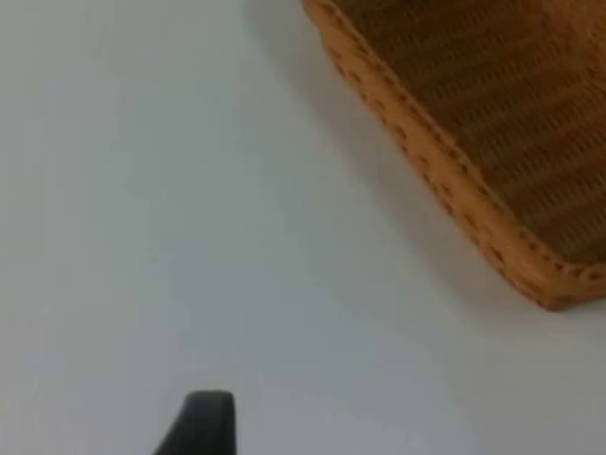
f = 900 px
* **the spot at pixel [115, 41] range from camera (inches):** 22.6
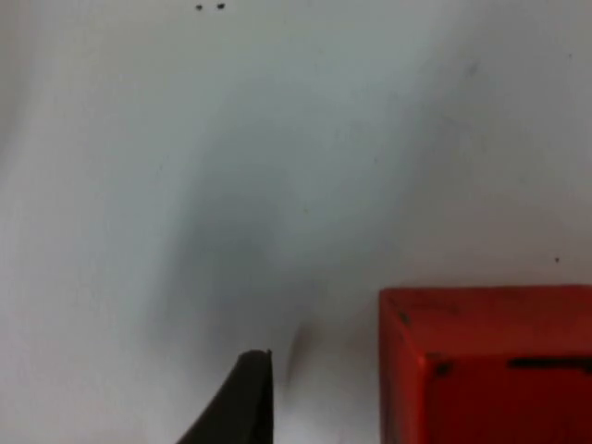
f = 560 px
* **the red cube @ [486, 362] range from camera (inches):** 3.2
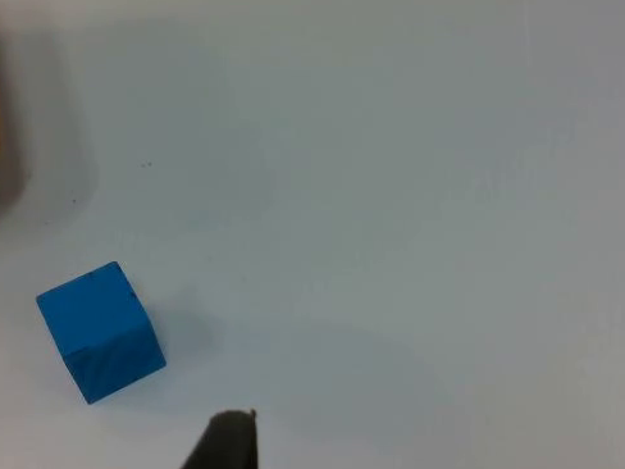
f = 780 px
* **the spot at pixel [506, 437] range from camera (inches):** 16.3
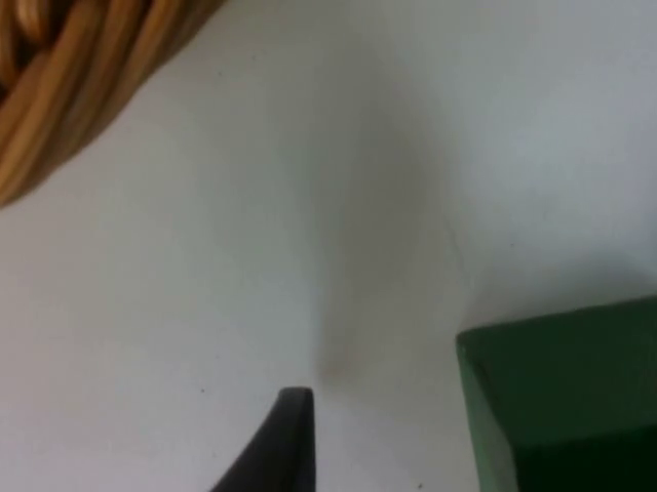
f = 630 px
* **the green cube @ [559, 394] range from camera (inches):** 4.1
